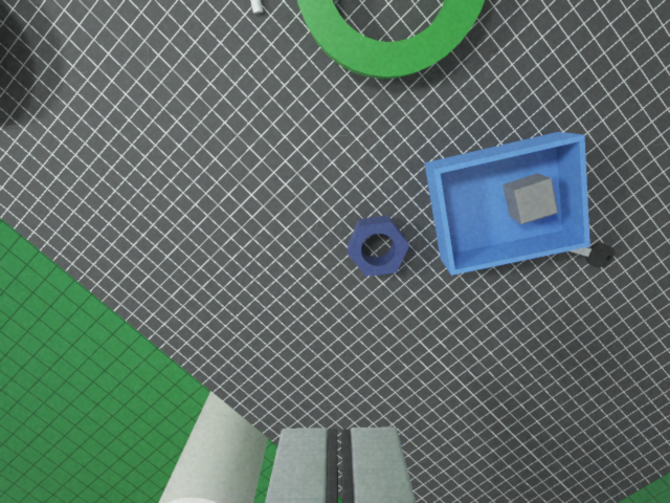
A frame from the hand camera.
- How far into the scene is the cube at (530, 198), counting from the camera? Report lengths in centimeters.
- 28.3 centimeters.
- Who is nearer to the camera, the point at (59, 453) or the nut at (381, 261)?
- The nut at (381, 261).
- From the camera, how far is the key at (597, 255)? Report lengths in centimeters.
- 32.1 centimeters.
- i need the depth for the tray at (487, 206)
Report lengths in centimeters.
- 31.1 centimeters.
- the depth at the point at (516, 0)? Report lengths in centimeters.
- 27.1 centimeters.
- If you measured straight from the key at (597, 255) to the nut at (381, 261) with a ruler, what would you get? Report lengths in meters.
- 0.163 meters.
